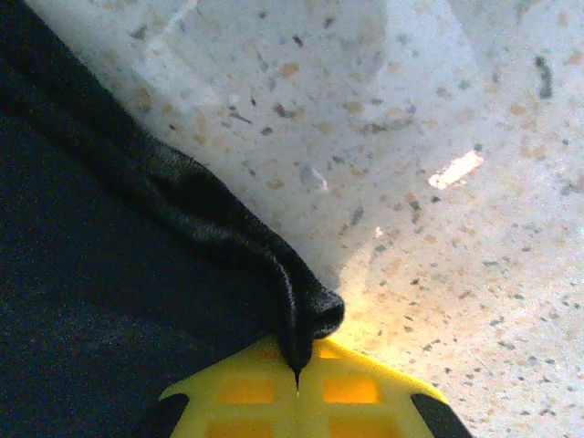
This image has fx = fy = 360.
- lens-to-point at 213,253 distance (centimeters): 8.1
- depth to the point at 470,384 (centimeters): 10.5
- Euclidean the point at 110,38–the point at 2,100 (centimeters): 2.3
